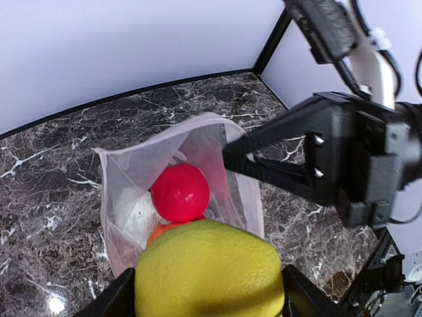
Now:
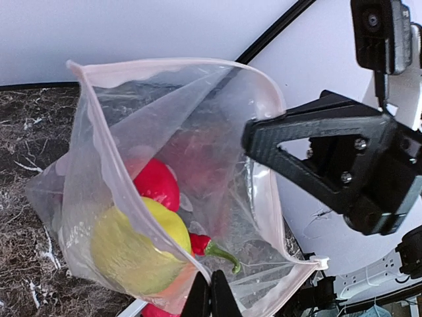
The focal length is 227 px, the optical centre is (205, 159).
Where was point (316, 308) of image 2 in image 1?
[384, 290]
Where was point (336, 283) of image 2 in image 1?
[405, 262]
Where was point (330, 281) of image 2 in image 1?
[398, 260]
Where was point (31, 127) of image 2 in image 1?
[79, 146]
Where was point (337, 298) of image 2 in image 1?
[405, 279]
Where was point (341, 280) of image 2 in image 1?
[410, 259]
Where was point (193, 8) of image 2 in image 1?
out of view
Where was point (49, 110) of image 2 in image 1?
[93, 127]
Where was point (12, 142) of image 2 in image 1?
[64, 163]
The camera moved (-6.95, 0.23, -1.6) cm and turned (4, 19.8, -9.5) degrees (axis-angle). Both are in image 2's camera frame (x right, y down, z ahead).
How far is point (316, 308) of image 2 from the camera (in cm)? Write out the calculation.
Same point in image 1: (384, 290)
Lens distortion: too large to triangulate
Estimated depth ≈ 46.5 cm
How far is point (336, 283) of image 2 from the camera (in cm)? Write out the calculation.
Same point in image 1: (405, 262)
Lens distortion: too large to triangulate
Estimated depth ≈ 43.2 cm
